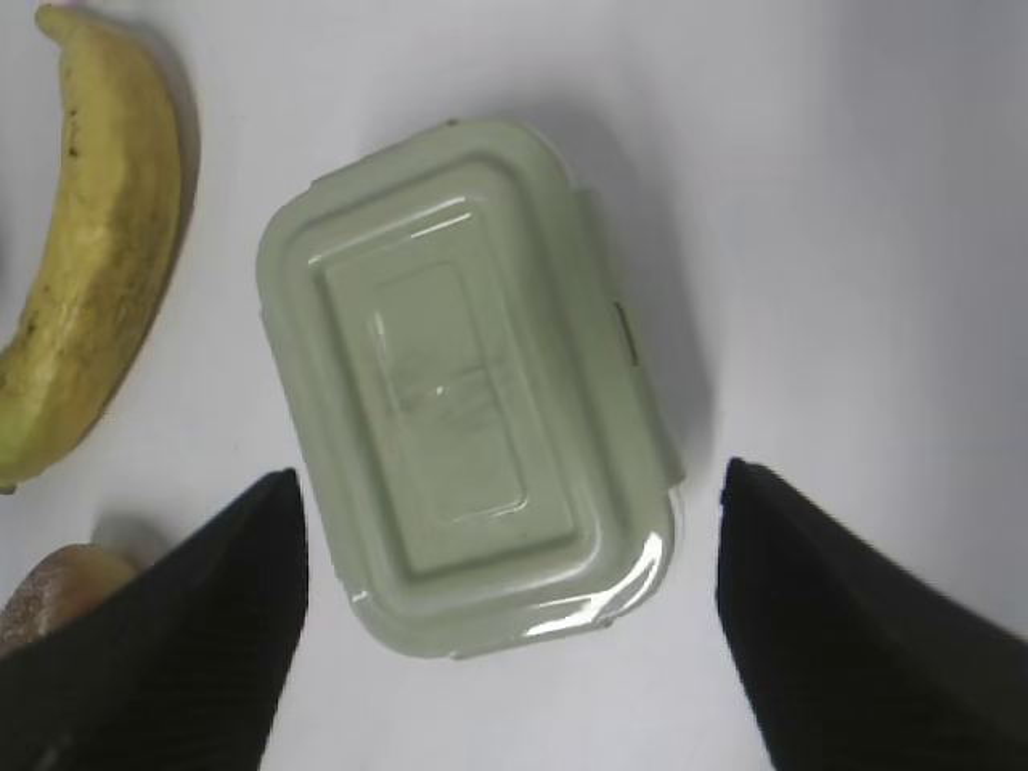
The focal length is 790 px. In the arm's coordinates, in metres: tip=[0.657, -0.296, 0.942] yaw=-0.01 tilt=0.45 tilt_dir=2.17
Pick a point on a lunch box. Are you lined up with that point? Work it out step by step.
Lunch box: pixel (473, 436)
Where the gripper would land: (589, 437)
Offset right in the picture: about -0.033 m
Offset up in the picture: about -0.001 m
Picture right, in the arm's axes = (cos(yaw), sin(yaw)) = (cos(-0.01), sin(-0.01)) = (1.000, -0.010)
Picture up, in the arm's axes = (-sin(yaw), cos(yaw)) = (0.010, 1.000)
Move = offset right * picture right + offset up * picture up = -0.033 * (1.000, -0.010) + (-0.001) * (0.010, 1.000) = (-0.033, -0.001) m
Goal = tip + move = (0.657, -0.296) + (-0.033, -0.001) = (0.624, -0.297) m
Length of the move = sqrt((-0.033)^2 + (-0.001)^2) = 0.033 m
Lined up (within 0.02 m)? 0.033 >= 0.02, so no
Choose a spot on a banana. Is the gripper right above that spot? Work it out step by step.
Banana: pixel (89, 240)
Where the gripper would land: (589, 437)
Offset right in the picture: about -0.184 m
Offset up in the picture: about 0.057 m
Picture right, in the arm's axes = (cos(yaw), sin(yaw)) = (cos(-0.01), sin(-0.01)) = (1.000, -0.010)
Picture up, in the arm's axes = (-sin(yaw), cos(yaw)) = (0.010, 1.000)
Move = offset right * picture right + offset up * picture up = -0.184 * (1.000, -0.010) + 0.057 * (0.010, 1.000) = (-0.183, 0.059) m
Goal = tip + move = (0.657, -0.296) + (-0.183, 0.059) = (0.474, -0.237) m
Length of the move = sqrt((-0.183)^2 + 0.059^2) = 0.192 m
Lined up (within 0.02 m)? 0.192 >= 0.02, so no
